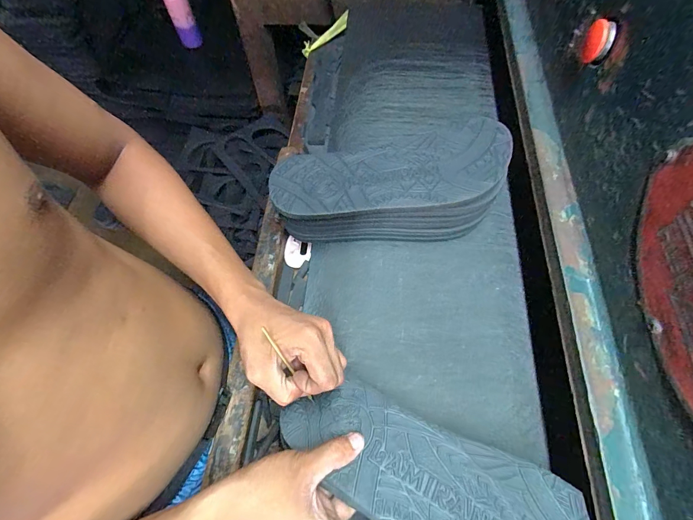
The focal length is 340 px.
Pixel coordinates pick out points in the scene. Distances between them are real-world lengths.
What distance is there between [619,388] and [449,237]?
0.239 meters

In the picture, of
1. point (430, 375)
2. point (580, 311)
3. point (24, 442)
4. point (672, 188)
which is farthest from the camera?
point (430, 375)

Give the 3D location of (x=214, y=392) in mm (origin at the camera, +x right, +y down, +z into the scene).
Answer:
(-142, 143, 363)

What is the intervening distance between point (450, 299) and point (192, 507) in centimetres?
33.7

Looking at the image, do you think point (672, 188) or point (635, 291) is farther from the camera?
point (635, 291)

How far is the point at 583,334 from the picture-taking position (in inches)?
12.10

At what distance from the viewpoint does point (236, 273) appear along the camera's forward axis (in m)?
0.354

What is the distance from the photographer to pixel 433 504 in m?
0.283

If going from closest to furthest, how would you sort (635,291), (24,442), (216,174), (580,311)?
(24,442)
(635,291)
(580,311)
(216,174)

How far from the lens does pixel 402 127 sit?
0.551 meters

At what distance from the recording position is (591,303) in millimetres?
320

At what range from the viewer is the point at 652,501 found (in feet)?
0.819

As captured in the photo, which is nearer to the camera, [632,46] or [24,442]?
[24,442]

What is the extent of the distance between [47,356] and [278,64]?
1.145m

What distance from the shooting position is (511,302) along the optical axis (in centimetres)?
42.6

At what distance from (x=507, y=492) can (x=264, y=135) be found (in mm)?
1260

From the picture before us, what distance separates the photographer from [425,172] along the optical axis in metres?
0.408

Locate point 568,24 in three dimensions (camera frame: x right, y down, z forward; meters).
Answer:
(0.261, -0.277, 0.395)

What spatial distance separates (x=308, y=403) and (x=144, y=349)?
0.522 feet

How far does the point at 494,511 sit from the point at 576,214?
0.981 feet

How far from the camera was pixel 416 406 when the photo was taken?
37.6cm

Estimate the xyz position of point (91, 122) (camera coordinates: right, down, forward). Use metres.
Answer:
(-0.237, -0.128, 0.314)

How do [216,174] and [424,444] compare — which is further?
[216,174]
